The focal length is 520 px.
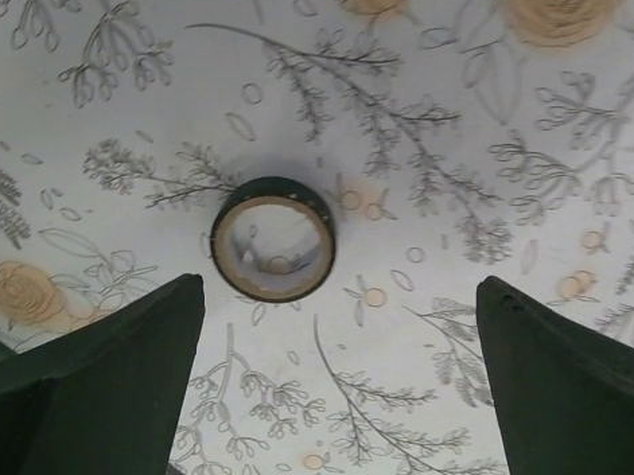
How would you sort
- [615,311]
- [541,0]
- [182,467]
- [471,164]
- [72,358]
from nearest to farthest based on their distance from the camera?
1. [72,358]
2. [541,0]
3. [471,164]
4. [615,311]
5. [182,467]

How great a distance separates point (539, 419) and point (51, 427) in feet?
0.279

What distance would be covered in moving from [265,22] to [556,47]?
8.8cm

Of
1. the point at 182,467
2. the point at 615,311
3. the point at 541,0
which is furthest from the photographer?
the point at 182,467

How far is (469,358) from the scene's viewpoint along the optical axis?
20.6cm

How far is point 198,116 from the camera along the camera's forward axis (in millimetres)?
167

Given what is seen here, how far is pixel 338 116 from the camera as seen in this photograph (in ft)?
0.541

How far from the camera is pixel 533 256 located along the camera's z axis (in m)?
0.185

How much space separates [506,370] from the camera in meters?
0.121

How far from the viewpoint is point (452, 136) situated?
0.546 ft

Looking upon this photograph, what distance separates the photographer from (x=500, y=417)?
0.418 ft

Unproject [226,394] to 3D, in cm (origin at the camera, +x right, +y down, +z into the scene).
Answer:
(-3.6, 6.4, 21.7)

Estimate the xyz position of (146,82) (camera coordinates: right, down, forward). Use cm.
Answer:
(-5.2, -4.8, 16.3)

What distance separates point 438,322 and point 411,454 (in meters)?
0.071

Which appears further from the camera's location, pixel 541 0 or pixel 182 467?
pixel 182 467

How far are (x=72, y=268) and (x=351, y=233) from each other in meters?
0.101

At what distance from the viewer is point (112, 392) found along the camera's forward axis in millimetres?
96

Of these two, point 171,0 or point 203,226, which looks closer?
point 171,0

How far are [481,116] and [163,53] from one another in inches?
3.94

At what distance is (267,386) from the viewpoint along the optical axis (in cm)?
21.5

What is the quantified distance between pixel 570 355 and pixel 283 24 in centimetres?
11.9

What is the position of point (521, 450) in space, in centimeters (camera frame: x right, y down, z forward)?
(4.4, 4.6, 11.1)

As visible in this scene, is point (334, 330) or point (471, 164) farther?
point (334, 330)
